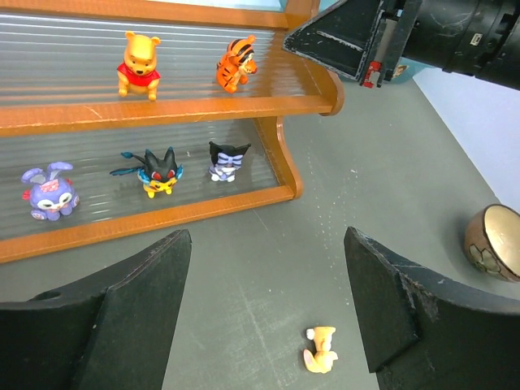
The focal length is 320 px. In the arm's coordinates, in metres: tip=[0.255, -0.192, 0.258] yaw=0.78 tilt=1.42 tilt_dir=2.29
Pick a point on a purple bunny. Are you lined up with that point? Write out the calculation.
Purple bunny: pixel (53, 197)
Where the gripper would land if lowered straight down: (188, 318)
Gap right in the picture ≈ -0.145 m
Gap up in the picture ≈ 0.086 m
Picture right, in the arm's axes = (cos(yaw), sin(yaw)) = (cos(0.78), sin(0.78)) = (0.711, 0.703)
Picture up, in the arm's axes = (-sin(yaw), cos(yaw)) = (-0.703, 0.711)
Move = gap right × picture right + gap up × picture up = -0.145 × (0.711, 0.703) + 0.086 × (-0.703, 0.711) = (-0.164, -0.041) m
Target = tip + move = (0.255, -0.192) + (-0.164, -0.041) = (0.091, -0.233) m
Length of the move = √((-0.164)² + (-0.041)²) = 0.169 m
Lined up (within 0.02 m)? 0.169 ≥ 0.02, so no
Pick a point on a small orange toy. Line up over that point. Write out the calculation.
Small orange toy: pixel (138, 75)
Where the gripper would land if lowered straight down: (188, 318)
Gap right in the picture ≈ -0.084 m
Gap up in the picture ≈ 0.141 m
Picture right, in the arm's axes = (cos(yaw), sin(yaw)) = (cos(0.78), sin(0.78)) = (0.711, 0.703)
Picture up, in the arm's axes = (-sin(yaw), cos(yaw)) = (-0.703, 0.711)
Move = gap right × picture right + gap up × picture up = -0.084 × (0.711, 0.703) + 0.141 × (-0.703, 0.711) = (-0.159, 0.041) m
Target = tip + move = (0.255, -0.192) + (-0.159, 0.041) = (0.096, -0.151) m
Length of the move = √((-0.159)² + 0.041²) = 0.164 m
Lined up before moving (within 0.02 m)? 0.164 ≥ 0.02, so no
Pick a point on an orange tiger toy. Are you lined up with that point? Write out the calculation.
Orange tiger toy: pixel (237, 64)
Where the gripper would land if lowered straight down: (188, 318)
Gap right in the picture ≈ -0.009 m (as if seen from straight overhead; perspective puts the point's pixel right of the landing spot)
Gap up in the picture ≈ 0.177 m
Picture right, in the arm's axes = (cos(yaw), sin(yaw)) = (cos(0.78), sin(0.78)) = (0.711, 0.703)
Picture up, in the arm's axes = (-sin(yaw), cos(yaw)) = (-0.703, 0.711)
Move = gap right × picture right + gap up × picture up = -0.009 × (0.711, 0.703) + 0.177 × (-0.703, 0.711) = (-0.131, 0.120) m
Target = tip + move = (0.255, -0.192) + (-0.131, 0.120) = (0.124, -0.072) m
Length of the move = √((-0.131)² + 0.120²) = 0.178 m
Lined up (within 0.02 m)? 0.178 ≥ 0.02, so no
